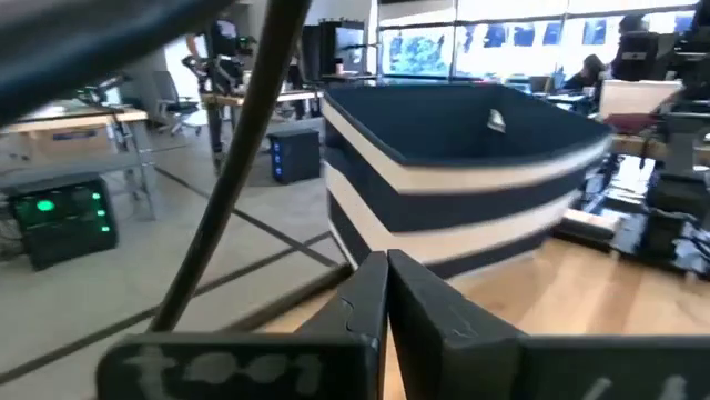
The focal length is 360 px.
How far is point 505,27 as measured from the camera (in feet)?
14.117

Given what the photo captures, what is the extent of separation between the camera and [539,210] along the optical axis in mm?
528

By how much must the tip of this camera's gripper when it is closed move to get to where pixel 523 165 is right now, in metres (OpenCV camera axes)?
(0.187, -0.065, 0.317)

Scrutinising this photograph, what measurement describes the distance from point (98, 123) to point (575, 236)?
9.459 feet

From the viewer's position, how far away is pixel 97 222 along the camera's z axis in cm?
248.9

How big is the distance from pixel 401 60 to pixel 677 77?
5010 millimetres

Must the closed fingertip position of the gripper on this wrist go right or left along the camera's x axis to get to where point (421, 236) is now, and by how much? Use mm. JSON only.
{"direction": "right", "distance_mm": 69}

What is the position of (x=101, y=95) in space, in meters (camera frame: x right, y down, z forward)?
(-1.985, -0.840, 2.752)

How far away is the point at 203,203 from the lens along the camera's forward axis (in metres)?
3.341

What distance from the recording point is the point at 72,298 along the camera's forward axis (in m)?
2.016

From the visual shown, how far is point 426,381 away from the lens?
70 mm

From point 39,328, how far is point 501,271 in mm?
2252

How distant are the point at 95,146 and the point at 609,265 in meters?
3.296

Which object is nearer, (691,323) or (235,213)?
(691,323)

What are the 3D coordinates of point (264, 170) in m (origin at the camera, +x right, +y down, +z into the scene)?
(-1.101, -0.389, 4.246)

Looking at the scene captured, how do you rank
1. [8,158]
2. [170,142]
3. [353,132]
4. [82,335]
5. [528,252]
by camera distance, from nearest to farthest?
[353,132] < [528,252] < [82,335] < [8,158] < [170,142]

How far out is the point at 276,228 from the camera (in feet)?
9.490

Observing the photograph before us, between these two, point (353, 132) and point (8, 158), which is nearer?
point (353, 132)

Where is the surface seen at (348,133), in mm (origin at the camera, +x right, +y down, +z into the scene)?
(-12, -91, 473)

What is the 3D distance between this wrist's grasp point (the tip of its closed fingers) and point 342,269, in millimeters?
512

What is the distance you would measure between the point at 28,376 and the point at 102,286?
66.6cm

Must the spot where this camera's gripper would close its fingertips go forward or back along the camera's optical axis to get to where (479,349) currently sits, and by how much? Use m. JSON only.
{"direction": "back", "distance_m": 0.061}

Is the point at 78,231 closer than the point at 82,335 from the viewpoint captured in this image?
No

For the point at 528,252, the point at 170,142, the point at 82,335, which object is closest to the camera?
the point at 528,252

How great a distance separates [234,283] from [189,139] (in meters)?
3.646

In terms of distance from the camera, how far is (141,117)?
2.628m

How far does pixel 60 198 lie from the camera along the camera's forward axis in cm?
231.1
